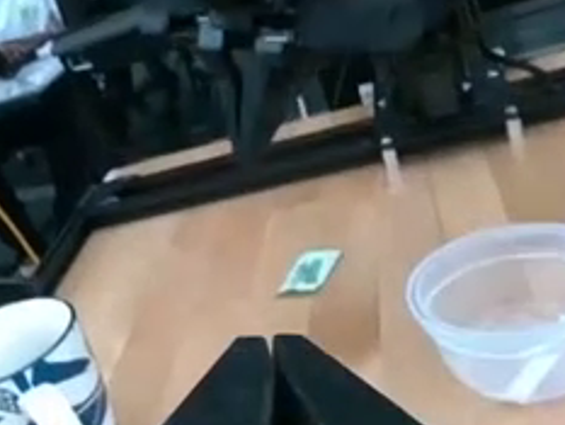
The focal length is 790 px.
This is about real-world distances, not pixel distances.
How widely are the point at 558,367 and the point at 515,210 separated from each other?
0.697 feet

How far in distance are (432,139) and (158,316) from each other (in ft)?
0.97

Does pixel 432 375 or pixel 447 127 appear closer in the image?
pixel 432 375

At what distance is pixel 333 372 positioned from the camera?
0.09 metres

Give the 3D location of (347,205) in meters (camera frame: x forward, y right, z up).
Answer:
(0.672, 0.052, 0.006)

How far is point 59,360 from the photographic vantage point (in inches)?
14.51

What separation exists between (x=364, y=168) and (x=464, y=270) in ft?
0.93

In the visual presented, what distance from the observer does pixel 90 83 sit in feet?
3.73

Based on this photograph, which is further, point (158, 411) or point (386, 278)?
point (386, 278)

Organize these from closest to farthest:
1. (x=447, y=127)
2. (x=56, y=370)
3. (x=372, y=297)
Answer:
1. (x=56, y=370)
2. (x=372, y=297)
3. (x=447, y=127)

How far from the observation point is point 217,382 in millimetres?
88

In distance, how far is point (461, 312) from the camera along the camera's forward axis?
0.45 metres

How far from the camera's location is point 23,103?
1983mm

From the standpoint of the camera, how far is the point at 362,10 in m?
0.43

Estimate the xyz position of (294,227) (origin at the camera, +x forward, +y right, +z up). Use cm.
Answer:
(66.2, 0.8, -1.2)

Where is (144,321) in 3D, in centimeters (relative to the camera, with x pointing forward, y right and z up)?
(58.3, -10.5, -8.2)

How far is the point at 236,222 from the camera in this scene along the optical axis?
27.83 inches

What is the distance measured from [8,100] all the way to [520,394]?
1.82 meters

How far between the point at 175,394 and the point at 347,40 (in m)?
0.24

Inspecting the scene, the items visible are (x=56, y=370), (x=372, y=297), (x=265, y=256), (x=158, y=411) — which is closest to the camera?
(x=56, y=370)

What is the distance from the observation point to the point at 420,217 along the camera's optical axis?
61.4 centimetres

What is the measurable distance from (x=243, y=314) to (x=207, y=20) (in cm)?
20.9

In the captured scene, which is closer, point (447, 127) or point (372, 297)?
point (372, 297)
